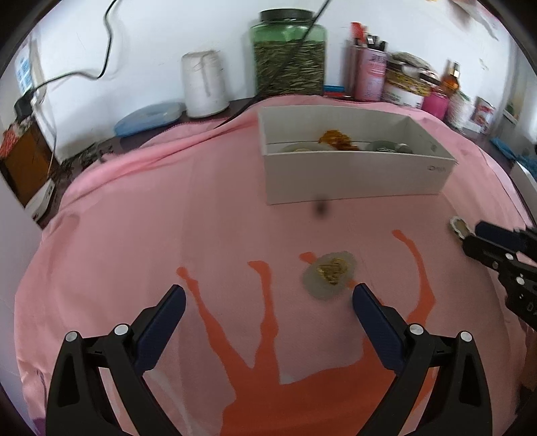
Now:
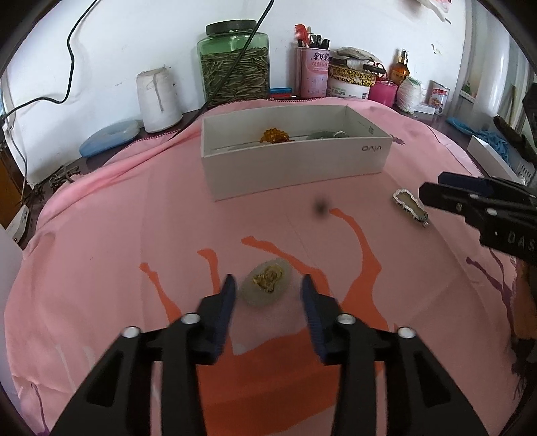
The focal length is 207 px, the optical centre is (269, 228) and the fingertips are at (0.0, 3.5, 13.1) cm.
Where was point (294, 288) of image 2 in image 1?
[353, 315]
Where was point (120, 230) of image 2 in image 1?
[155, 223]
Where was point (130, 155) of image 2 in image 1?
[172, 140]
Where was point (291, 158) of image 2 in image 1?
[356, 168]
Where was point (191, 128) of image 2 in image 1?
[242, 117]
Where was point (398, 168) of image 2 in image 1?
[454, 191]
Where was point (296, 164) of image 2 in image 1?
[361, 175]
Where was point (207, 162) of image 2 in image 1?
[269, 161]
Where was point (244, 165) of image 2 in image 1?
[311, 170]
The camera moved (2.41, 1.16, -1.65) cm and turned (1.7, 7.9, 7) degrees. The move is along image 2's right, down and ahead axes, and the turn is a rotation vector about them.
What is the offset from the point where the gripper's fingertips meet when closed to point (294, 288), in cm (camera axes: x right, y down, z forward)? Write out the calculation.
In image 1: (353, 315)
Lens distortion: too large to triangulate
Estimated depth: about 12.8 cm
Right of the camera: about 1.6 cm
Down from the camera: about 3.9 cm
From the fingertips = (right, down, depth) - fingertips = (1.6, 3.9, 12.8) - (0.0, 3.5, 13.1) = (1.6, 0.4, -0.3) cm
Between the fingers? yes
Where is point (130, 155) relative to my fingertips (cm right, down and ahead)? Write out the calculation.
In image 1: (172, 140)
Lens distortion: too large to triangulate
Estimated depth: about 21.9 cm
Right of the camera: about -18.5 cm
Down from the camera: about -9.7 cm
From the fingertips = (right, down, depth) - fingertips = (-18.5, -9.7, 21.9) - (0.0, 3.5, 13.1) = (-18.5, -13.2, 8.8) cm
Between the fingers? no
